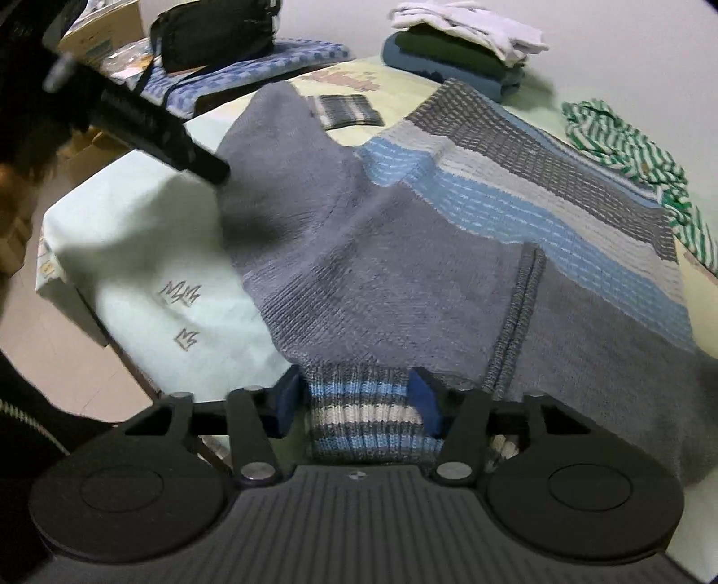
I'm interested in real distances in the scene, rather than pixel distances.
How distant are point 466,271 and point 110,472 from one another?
209mm

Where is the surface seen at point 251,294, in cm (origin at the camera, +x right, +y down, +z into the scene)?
(-6.3, 0.2, 18.8)

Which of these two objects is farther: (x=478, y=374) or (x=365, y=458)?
(x=478, y=374)

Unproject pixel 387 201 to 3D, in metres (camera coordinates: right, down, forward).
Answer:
(0.021, -0.068, 0.246)

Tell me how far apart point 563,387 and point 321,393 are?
137mm

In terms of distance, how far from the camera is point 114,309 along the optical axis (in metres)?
0.17

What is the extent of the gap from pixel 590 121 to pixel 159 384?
0.64 m

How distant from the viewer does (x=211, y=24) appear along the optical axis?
1.530 ft

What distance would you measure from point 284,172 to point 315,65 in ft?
1.76

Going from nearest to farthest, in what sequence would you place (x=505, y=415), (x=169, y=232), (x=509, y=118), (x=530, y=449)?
(x=530, y=449) < (x=505, y=415) < (x=169, y=232) < (x=509, y=118)

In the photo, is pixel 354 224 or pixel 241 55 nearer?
pixel 354 224

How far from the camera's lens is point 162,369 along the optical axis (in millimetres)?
153

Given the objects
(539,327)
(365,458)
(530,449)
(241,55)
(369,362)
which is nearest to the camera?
(530,449)

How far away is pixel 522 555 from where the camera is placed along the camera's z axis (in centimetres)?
3.2

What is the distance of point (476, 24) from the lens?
36.9 centimetres

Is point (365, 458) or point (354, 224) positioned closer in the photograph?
point (365, 458)

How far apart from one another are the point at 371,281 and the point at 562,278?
14.4cm

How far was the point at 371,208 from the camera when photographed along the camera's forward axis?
0.24 m

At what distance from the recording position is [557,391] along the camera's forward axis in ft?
0.53

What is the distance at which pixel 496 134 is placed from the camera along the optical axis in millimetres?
357

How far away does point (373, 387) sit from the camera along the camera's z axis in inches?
6.00

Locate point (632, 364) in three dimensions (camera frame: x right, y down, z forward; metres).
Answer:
(0.192, 0.052, 0.172)

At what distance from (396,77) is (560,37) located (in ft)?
1.27
